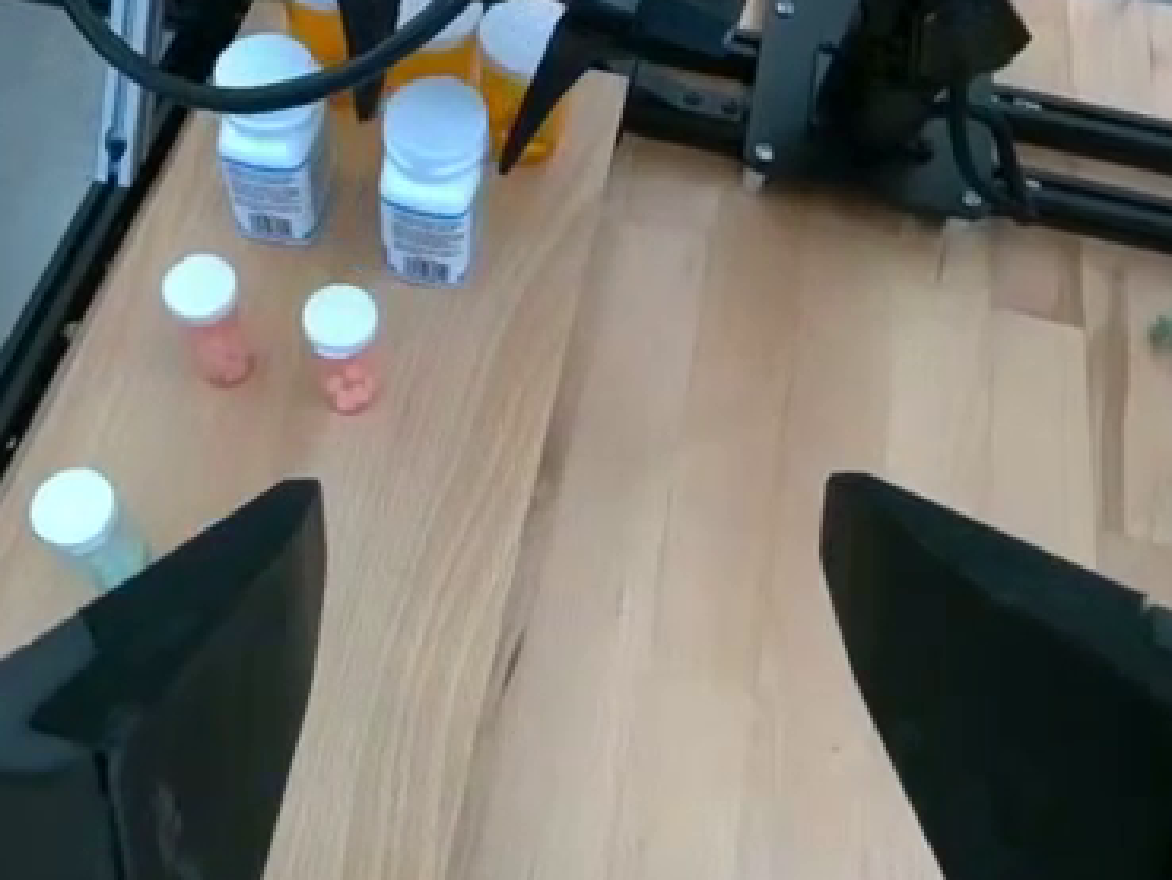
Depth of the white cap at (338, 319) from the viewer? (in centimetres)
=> 36.6 cm
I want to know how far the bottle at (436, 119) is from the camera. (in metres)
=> 0.385 m
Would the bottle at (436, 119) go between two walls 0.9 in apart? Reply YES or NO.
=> NO
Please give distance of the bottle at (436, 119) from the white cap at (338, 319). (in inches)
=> 3.3 in
